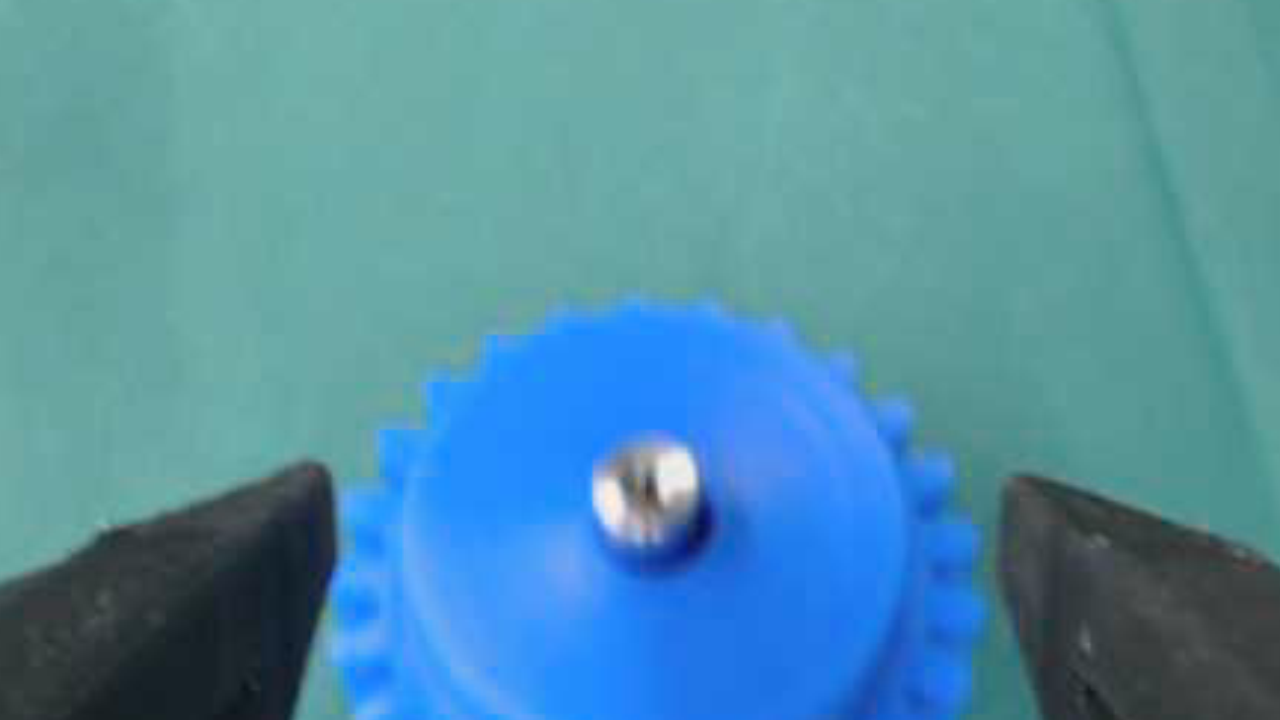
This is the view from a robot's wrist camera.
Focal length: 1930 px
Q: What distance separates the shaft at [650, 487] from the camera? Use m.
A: About 0.216 meters.
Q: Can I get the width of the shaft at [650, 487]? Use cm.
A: 1.3 centimeters
